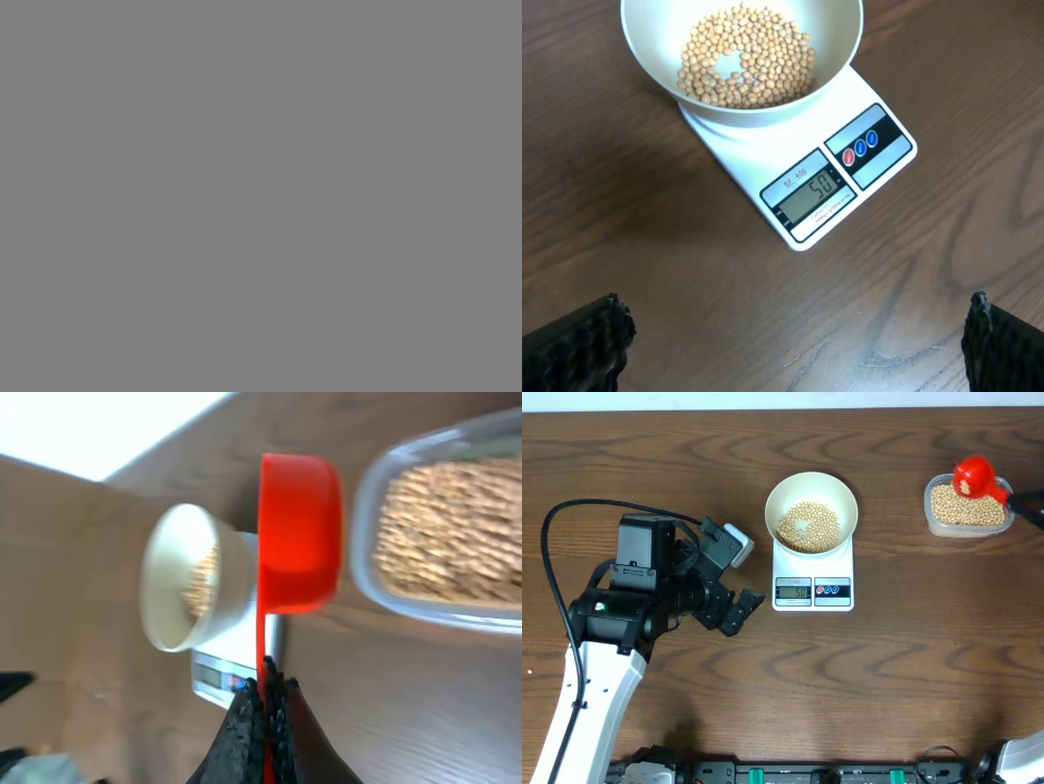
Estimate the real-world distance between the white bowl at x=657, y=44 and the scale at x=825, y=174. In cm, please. Roughly 16.7 centimeters
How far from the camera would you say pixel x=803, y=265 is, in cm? Roughly 29.8 centimeters
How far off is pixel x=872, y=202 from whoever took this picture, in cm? Roughly 31.7 centimeters
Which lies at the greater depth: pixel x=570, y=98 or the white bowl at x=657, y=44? Pixel x=570, y=98
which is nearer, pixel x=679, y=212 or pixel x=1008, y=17 Pixel x=679, y=212
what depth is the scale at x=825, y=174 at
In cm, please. Roughly 30.4 centimeters
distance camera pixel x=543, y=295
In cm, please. Roughly 28.0 centimeters
